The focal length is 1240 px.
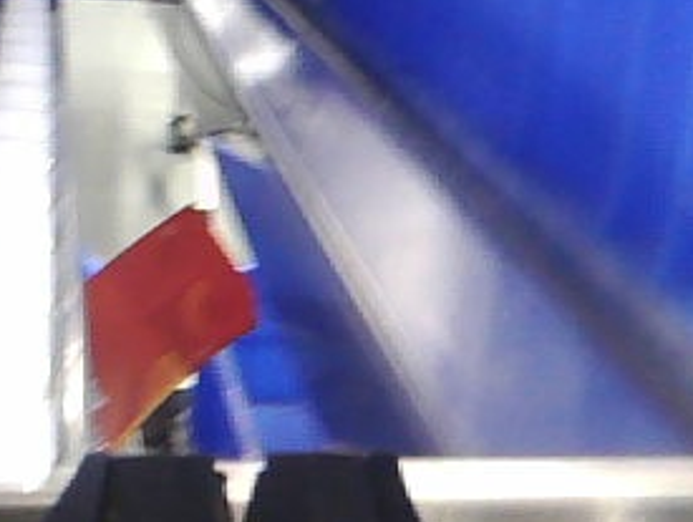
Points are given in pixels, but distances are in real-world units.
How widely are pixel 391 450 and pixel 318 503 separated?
0.178 meters

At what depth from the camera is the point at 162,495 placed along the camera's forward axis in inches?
3.88

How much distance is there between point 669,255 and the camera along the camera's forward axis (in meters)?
0.329

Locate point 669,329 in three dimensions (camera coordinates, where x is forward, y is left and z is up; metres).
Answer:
(0.316, -0.078, -0.016)

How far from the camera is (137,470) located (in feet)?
0.335

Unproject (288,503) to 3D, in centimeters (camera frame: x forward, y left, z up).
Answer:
(9.7, 0.5, -1.9)

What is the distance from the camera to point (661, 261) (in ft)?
1.087

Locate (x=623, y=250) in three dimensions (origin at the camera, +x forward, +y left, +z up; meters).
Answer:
(0.347, -0.074, 0.003)

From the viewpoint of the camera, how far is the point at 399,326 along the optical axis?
0.304 meters

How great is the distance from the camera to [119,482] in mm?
100

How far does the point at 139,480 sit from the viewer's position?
0.100 m

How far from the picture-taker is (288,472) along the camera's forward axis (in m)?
0.100

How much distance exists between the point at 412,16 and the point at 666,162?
19.5 cm

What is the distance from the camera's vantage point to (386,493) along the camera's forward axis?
10.1 cm
